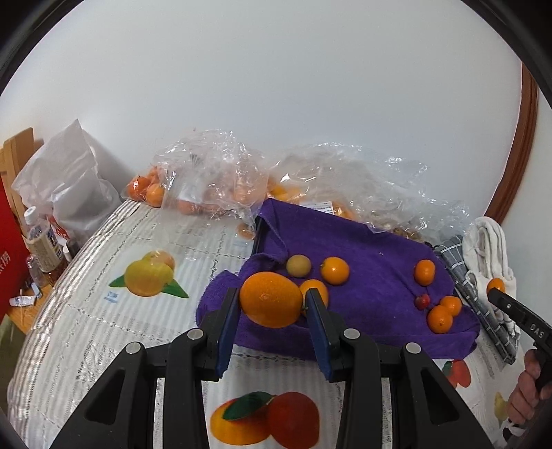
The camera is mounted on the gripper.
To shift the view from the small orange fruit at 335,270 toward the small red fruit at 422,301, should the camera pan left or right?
Right
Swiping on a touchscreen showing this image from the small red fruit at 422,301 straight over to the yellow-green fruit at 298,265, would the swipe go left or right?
Left
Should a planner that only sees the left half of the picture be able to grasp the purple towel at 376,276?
No
